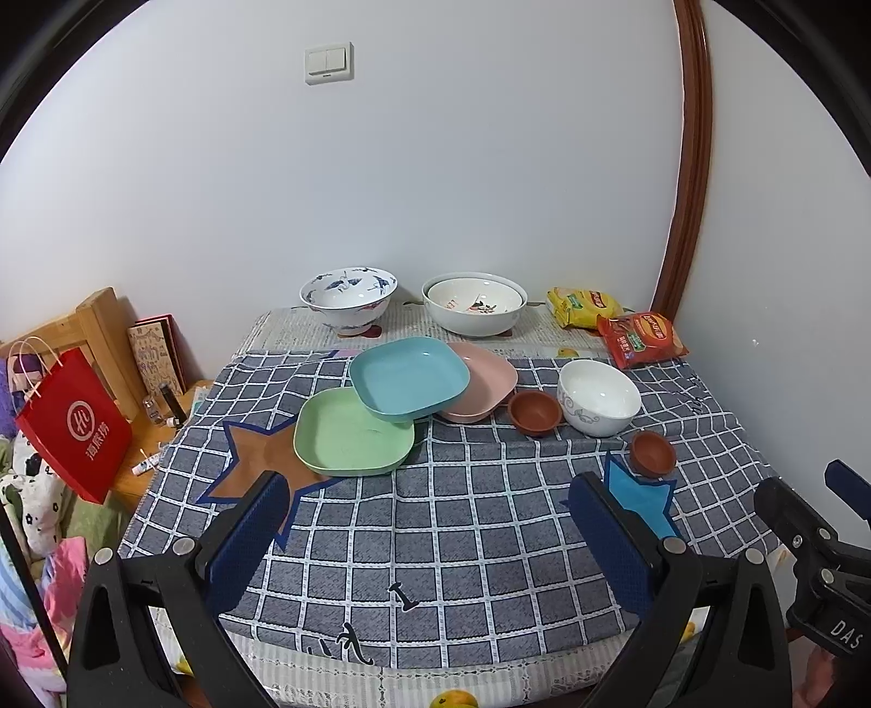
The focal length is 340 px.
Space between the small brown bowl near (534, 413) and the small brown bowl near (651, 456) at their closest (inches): 4.0 inches
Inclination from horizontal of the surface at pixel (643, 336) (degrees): 21 degrees
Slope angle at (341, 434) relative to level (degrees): 2 degrees
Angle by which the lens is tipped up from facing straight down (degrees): 55 degrees
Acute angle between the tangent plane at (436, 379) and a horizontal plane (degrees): 21 degrees
